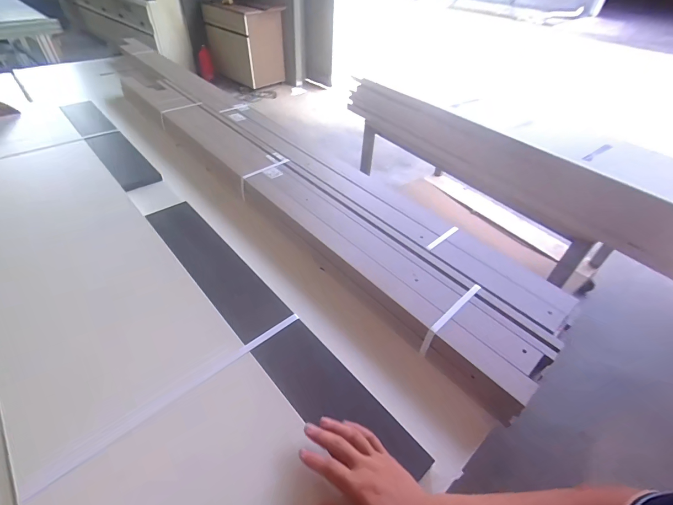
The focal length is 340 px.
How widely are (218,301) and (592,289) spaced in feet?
7.990

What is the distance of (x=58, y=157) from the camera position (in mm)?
938

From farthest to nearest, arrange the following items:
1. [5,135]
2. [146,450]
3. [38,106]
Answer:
1. [38,106]
2. [5,135]
3. [146,450]

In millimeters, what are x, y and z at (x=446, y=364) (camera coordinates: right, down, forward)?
(191, 195, 595)

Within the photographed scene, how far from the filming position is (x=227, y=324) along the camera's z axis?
0.574 metres

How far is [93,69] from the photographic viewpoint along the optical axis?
162.0 centimetres

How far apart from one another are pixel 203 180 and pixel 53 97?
35.50 inches

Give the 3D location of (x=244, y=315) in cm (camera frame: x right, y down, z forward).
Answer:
(-16.0, 10.8, 59.0)

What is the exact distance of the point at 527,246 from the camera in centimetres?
213.0

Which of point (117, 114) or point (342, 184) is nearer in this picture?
point (342, 184)

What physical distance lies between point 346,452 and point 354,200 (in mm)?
602

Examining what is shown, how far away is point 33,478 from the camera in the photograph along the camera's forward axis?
0.401 meters

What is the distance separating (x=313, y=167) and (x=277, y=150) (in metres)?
0.135

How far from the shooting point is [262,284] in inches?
25.16

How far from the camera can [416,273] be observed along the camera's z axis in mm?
695

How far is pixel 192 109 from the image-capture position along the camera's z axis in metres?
1.188

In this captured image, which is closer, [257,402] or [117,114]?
[257,402]

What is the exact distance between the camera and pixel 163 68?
148.1 centimetres

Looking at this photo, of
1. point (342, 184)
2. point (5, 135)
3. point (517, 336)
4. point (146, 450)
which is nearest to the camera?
point (146, 450)

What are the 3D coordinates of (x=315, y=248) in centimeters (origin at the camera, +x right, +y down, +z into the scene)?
(-4.8, -0.9, 77.2)

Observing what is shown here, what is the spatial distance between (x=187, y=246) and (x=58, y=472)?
406mm

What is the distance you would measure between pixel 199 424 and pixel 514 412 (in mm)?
461

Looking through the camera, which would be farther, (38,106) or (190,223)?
(38,106)
